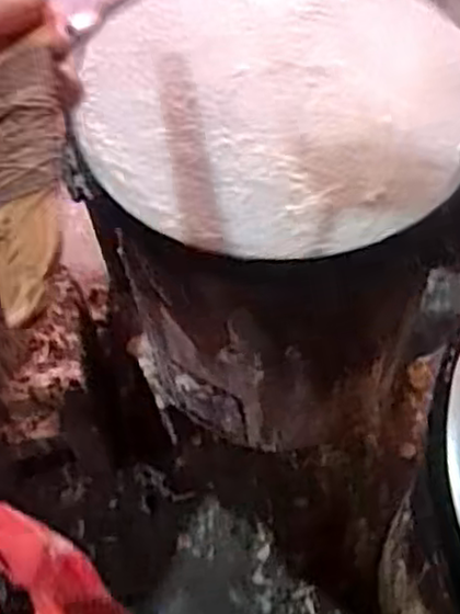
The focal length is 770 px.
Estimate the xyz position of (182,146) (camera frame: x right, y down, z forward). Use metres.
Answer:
(-0.043, -0.146, 0.687)

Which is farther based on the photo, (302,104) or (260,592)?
(260,592)

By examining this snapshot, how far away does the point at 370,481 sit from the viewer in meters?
1.10

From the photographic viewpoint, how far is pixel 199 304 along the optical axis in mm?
760

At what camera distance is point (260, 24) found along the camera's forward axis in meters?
0.76

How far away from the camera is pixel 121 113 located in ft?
2.34

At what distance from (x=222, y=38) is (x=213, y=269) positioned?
0.25 meters

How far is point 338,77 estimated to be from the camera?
0.70 metres

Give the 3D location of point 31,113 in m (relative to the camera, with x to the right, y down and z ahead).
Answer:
(-0.081, -0.081, 0.320)

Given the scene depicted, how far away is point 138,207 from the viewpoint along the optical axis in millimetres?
670

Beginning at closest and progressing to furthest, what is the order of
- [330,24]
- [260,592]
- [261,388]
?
[330,24] < [261,388] < [260,592]

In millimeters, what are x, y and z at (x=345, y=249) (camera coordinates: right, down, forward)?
(96, -48, 629)

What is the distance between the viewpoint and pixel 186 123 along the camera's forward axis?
69.6 cm

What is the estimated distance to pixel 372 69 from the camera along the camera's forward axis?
27.85 inches

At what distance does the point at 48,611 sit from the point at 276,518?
944 millimetres

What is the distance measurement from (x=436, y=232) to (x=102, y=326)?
1.02m

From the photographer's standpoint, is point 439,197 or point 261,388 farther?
point 261,388

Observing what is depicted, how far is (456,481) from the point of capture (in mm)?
533

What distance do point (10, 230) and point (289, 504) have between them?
1175 millimetres

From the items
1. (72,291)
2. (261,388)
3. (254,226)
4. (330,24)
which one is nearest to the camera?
(254,226)

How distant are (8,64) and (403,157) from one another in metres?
0.41

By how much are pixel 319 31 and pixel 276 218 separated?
236mm

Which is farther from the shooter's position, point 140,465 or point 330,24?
point 140,465
